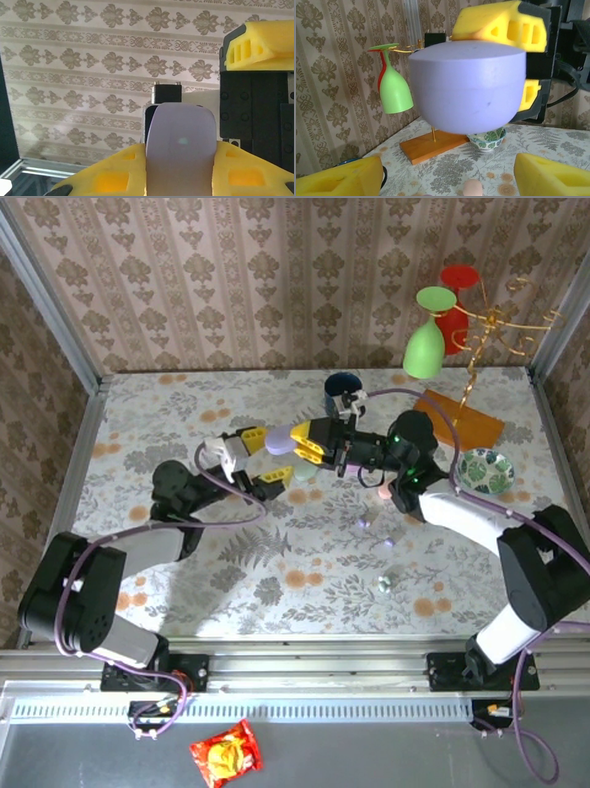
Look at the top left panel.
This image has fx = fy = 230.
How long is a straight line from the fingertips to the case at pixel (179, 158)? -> Looks like 1.6 cm.
